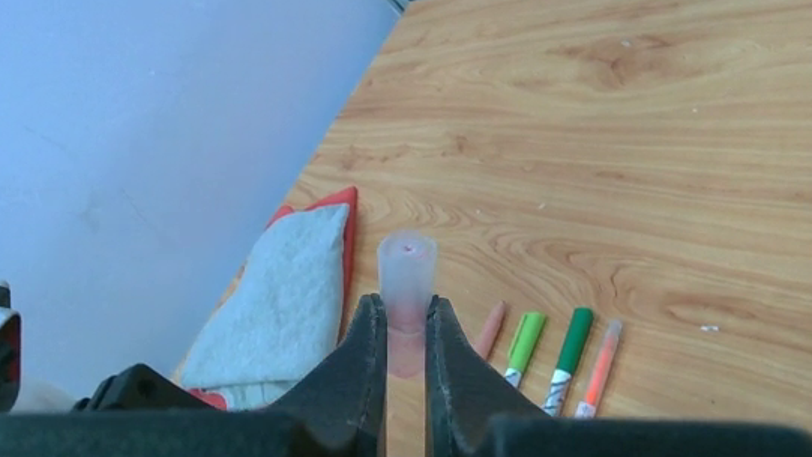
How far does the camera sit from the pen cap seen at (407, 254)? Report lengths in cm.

12.8 cm

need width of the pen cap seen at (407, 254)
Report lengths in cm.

1.2 cm

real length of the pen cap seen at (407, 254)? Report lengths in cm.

2.4 cm

